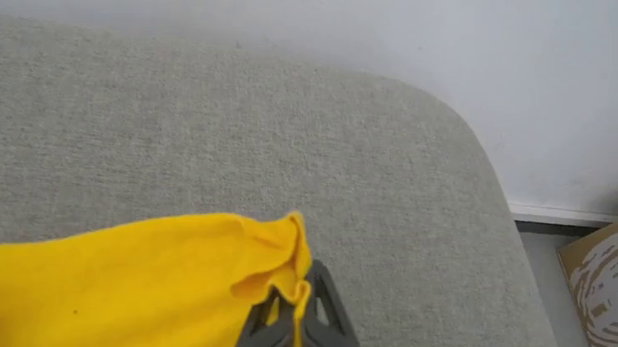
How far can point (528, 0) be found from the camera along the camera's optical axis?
35.2 cm

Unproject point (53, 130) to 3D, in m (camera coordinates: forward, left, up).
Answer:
(0.192, 0.120, 0.020)

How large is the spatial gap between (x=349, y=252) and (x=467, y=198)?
0.326 ft

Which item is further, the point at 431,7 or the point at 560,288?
the point at 560,288

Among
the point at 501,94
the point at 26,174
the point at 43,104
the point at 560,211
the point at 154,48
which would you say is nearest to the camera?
the point at 26,174

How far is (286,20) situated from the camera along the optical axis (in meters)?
0.35

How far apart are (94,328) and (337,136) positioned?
0.17m

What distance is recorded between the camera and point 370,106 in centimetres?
28.6

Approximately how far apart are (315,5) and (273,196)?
19.8 centimetres

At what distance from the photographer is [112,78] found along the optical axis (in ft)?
0.73

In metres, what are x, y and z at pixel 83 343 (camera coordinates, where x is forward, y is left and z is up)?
(0.133, 0.077, -0.058)

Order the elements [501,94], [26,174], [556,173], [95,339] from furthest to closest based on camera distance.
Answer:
1. [556,173]
2. [501,94]
3. [26,174]
4. [95,339]

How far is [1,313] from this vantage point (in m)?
0.13

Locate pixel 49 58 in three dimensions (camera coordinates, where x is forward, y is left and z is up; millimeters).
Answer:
(220, 137, 61)

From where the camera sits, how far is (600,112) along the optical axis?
47.4 centimetres

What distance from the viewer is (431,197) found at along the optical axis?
0.816 feet

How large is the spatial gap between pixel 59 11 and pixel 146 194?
0.759 feet

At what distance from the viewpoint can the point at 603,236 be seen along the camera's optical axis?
2.071 ft

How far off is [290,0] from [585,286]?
626 millimetres

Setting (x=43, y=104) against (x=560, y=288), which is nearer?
(x=43, y=104)

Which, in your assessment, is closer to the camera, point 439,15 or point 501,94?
point 439,15

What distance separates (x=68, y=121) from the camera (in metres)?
0.20

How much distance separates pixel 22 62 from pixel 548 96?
0.46m
